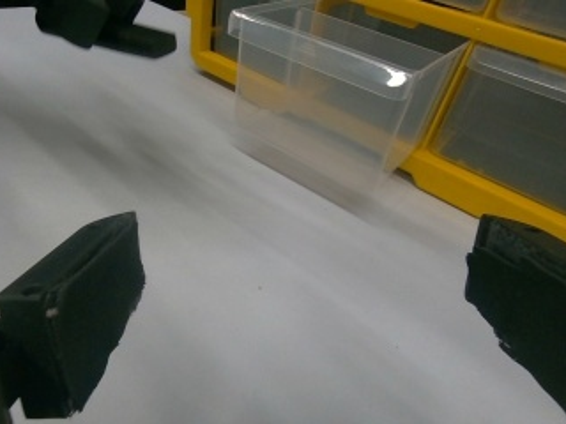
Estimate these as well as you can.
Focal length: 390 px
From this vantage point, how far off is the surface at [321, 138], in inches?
9.7 in

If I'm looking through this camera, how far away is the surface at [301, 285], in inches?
8.2 in

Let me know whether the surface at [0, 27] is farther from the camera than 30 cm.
yes

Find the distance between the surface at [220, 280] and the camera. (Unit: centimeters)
20.0 cm

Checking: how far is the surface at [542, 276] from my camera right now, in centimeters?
6.9 cm

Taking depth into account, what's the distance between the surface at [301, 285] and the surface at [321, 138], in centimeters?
9.5 cm

